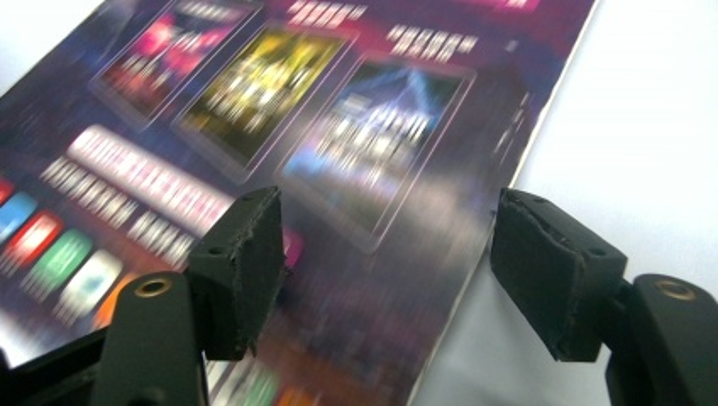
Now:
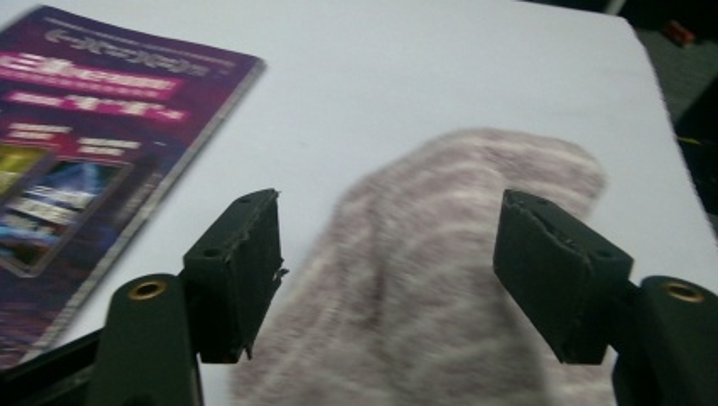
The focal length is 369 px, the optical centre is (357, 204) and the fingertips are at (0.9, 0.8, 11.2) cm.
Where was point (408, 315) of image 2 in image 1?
out of view
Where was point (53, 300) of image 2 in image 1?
[419, 289]
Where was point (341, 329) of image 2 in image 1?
out of view
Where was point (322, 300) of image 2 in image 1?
out of view
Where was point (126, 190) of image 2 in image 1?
[478, 116]
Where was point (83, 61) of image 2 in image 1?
out of view
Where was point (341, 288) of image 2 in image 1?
out of view
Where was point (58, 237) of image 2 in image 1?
[396, 182]
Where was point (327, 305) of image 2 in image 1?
out of view
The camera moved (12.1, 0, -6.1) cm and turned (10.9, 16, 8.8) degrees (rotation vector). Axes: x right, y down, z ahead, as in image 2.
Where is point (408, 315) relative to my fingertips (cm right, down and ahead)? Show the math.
In image 1: out of view, so can't triangulate
Depth ≈ 12.7 cm
Right of the camera = (x - centre x) * depth / focal length = (408 - 357) * 12.7 / 369 = 1.8 cm
Down from the camera = (y - centre y) * depth / focal length = (315 - 204) * 12.7 / 369 = 3.8 cm
Offset = (right, down, depth) - fingertips = (1.8, 3.8, 12.7) - (0.9, 0.8, 11.2) = (0.9, 3.0, 1.5) cm
Would the fingertips close on that exact spot? no
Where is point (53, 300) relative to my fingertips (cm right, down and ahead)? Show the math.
In image 1: (419, 289)
Lens distortion: small
Corrected for the turn = (419, 289) rotated by (-10.9, -16, -8.8) degrees = (334, 363)
Disparity in x = 334 - 53 = 281 px
Pixels from centre = 334 - 357 = -23 px
Depth = (focal length * move right - pixels from centre * move ahead) / disparity = (369 * 12.1 - (-23) * (-6.1)) / 281 = (4464.9 - 140.3) / 281 = 4324.6 / 281 = 15.4 cm
Right of the camera ≈ -12.9 cm
Down from the camera ≈ 4.1 cm
Offset = (right, down, depth) - fingertips = (-12.9, 4.1, 15.4) - (0.9, 0.8, 11.2) = (-13.8, 3.3, 4.2) cm
Would the fingertips close on that exact spot? no
